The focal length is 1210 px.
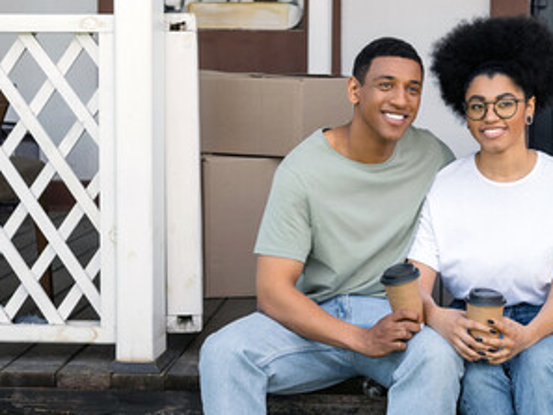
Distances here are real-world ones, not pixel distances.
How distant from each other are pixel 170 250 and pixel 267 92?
683 millimetres

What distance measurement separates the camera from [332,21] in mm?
5776

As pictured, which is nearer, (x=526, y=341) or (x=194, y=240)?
(x=526, y=341)

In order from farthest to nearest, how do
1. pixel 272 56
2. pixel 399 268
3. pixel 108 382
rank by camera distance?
pixel 272 56, pixel 108 382, pixel 399 268

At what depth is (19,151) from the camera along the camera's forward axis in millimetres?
6361

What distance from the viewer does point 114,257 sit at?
279 cm

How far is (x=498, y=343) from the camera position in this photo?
2226mm

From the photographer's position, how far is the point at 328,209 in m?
2.51

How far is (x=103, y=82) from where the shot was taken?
273 centimetres

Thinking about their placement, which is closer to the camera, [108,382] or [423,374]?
[423,374]

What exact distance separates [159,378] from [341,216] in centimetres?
59

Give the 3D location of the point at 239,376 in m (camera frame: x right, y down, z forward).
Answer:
(-0.07, 0.33, 2.35)

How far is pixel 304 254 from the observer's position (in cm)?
248

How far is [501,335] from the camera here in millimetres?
2237

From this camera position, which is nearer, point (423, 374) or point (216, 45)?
point (423, 374)

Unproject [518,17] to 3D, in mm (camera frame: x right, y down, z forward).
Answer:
(517, -406, 2562)

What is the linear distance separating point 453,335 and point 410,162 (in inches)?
19.0

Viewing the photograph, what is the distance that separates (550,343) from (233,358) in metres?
0.62

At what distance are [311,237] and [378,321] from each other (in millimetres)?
264

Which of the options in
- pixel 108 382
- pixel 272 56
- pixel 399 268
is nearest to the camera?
pixel 399 268

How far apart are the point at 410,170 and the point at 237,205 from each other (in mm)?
970

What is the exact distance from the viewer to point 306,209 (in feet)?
8.20

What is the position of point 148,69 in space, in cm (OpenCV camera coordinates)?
(-28, -30, 267)
